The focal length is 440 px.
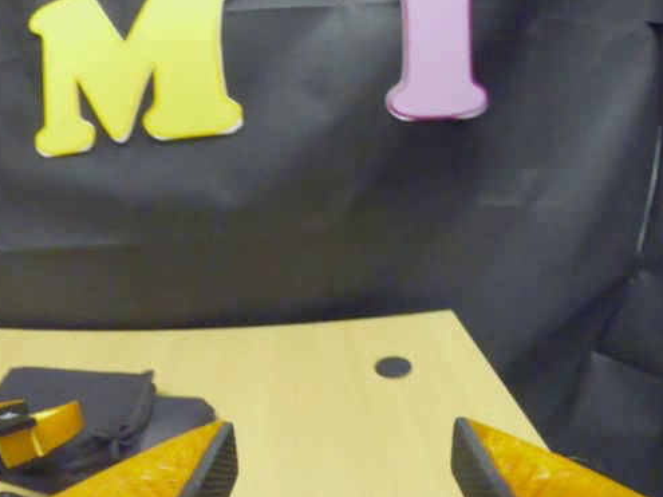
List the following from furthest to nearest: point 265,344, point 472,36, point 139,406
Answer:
point 265,344, point 472,36, point 139,406

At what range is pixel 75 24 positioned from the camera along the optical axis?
507mm

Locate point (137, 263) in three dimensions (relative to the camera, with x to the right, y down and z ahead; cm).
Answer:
(-32.3, 2.7, 66.4)

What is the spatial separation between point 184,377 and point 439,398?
1.207ft

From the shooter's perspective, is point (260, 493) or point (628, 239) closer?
point (260, 493)

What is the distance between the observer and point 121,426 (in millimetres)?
406

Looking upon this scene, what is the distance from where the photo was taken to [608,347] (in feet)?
2.558

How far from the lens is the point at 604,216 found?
0.666 meters

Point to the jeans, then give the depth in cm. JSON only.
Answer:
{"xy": [97, 398], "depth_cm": 46.1}

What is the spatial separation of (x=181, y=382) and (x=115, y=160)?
1.293ft

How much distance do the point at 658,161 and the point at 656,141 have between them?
4.3 centimetres

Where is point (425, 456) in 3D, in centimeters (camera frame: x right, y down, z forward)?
(10.3, 26.4, 42.3)

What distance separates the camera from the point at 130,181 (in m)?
0.607

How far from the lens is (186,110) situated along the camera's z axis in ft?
1.884

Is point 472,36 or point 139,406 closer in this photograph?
point 139,406

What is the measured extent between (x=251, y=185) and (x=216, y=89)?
17.1 centimetres

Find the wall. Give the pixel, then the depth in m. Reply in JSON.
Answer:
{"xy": [559, 231], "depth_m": 0.683}

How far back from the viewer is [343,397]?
0.540m

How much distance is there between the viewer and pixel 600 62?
0.568 m
